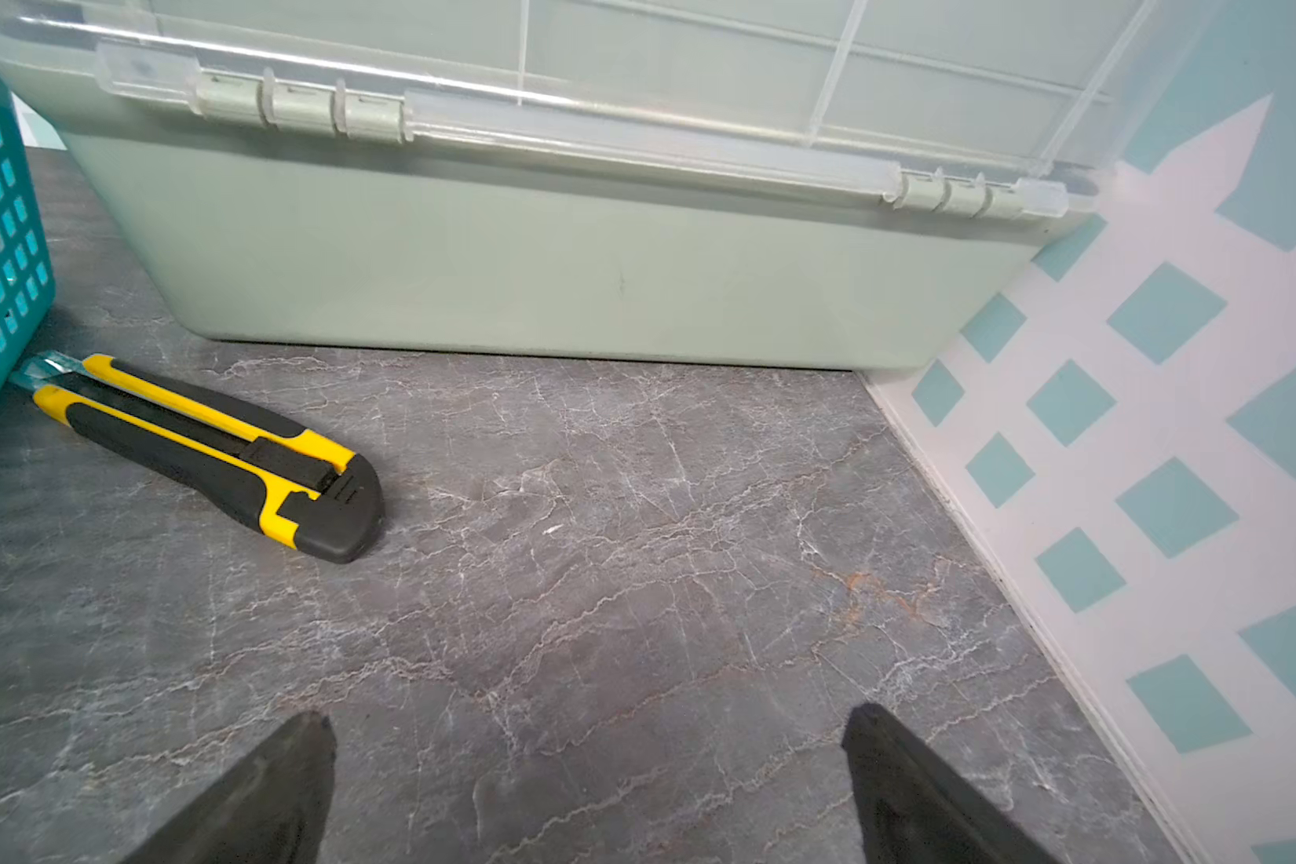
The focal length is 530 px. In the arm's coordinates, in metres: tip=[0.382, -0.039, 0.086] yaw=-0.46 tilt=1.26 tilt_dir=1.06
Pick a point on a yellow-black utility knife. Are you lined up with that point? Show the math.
Yellow-black utility knife: at (211, 447)
Where the gripper would land, going straight down: (548, 849)
Error right in the image: about -0.133 m
Error up in the image: about 0.107 m
Image right, in the arm's axes = (cos(yaw), sin(yaw)) = (cos(-0.46), sin(-0.46)) = (0.896, -0.444)
Image up, in the arm's axes = (-sin(yaw), cos(yaw)) = (0.444, 0.896)
Move = error right * image right + error up * image up = -0.133 * (0.896, -0.444) + 0.107 * (0.444, 0.896) = (-0.072, 0.155) m
New position = tip + move = (0.382, -0.039) + (-0.072, 0.155) = (0.310, 0.116) m
Length of the move = sqrt((-0.072)^2 + 0.155^2) = 0.171 m
Lined up (within 0.02 m)? 0.171 >= 0.02, so no
